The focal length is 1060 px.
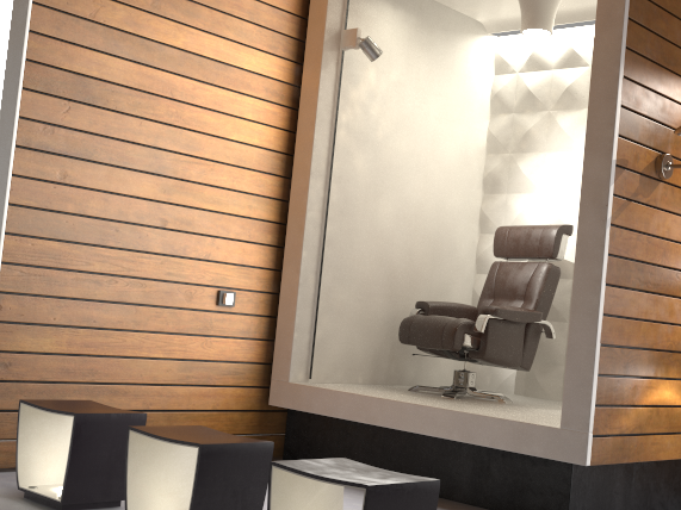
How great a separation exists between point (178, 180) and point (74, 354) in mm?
1053

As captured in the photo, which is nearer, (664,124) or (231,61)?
(664,124)

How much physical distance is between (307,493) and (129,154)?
2418mm

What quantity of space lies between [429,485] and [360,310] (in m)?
3.07

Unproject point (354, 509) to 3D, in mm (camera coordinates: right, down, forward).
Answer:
(65, 1155, 4801)

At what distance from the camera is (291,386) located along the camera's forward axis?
5870mm

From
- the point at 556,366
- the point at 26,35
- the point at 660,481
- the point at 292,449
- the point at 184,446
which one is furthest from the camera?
the point at 556,366

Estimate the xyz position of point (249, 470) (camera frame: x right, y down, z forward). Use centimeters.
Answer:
(-32, 76, 374)

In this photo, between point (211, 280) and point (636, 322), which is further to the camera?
point (211, 280)

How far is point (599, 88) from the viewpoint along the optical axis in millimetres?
4771

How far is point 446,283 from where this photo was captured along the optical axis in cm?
692

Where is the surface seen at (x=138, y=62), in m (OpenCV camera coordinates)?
(-1.01, -0.97, 5.29)

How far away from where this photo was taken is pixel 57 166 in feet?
16.3

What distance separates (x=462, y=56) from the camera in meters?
6.96

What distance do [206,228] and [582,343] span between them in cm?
210

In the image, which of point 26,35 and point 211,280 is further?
point 211,280

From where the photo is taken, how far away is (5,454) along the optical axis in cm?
482

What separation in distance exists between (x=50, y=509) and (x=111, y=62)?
220cm

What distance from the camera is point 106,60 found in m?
5.14

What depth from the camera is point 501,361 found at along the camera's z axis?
5.93 metres

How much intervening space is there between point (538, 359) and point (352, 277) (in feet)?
4.62

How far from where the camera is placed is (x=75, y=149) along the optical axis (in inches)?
198

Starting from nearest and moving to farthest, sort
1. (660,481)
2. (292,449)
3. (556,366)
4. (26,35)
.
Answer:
(26,35)
(660,481)
(292,449)
(556,366)
